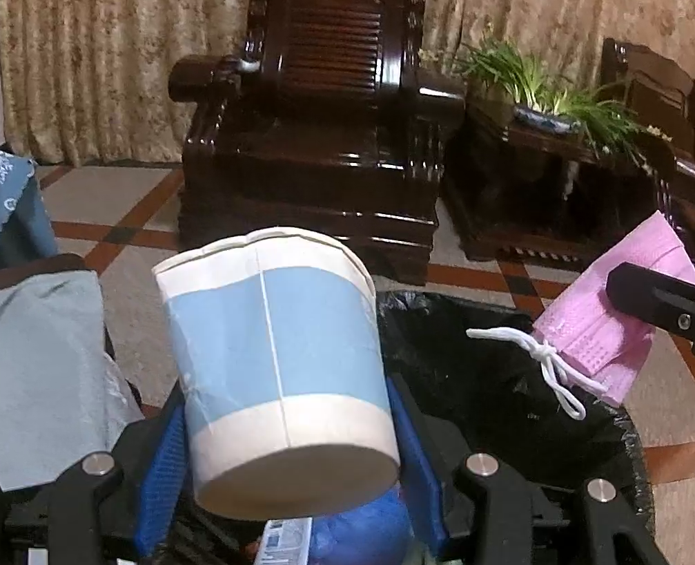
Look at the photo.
- What is the depth value of the surface at (x=116, y=66)?
- 168.1 centimetres
- quick q: the black bag at (x=516, y=381) under 70 centimetres from the cam? True or false?
- true
- What is the distance between the black bag at (x=516, y=381) and the blue-and-white paper cup at (x=275, y=367), measured point to point?
- 28.4 centimetres
- How far off is the printed wrapper at (x=281, y=561) from whoever took this picture?
- 25.1 centimetres
